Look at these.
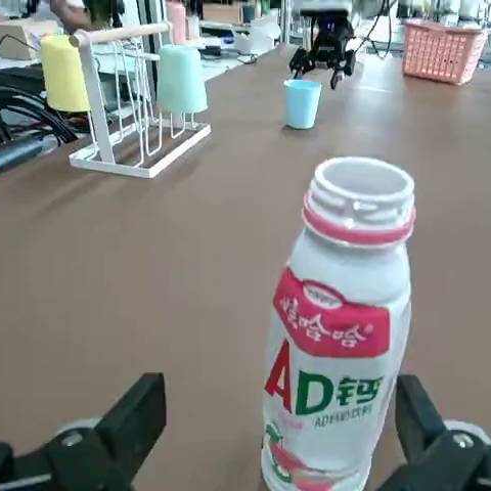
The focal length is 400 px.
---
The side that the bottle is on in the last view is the right.
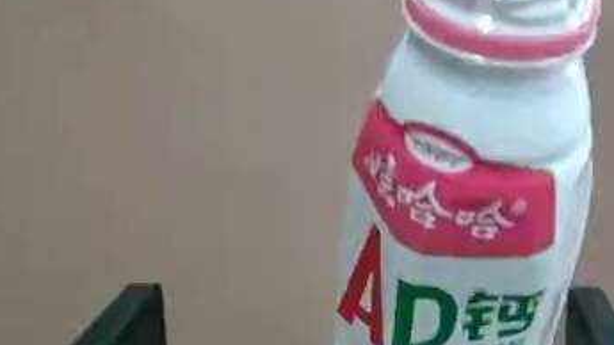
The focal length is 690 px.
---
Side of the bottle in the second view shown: right.
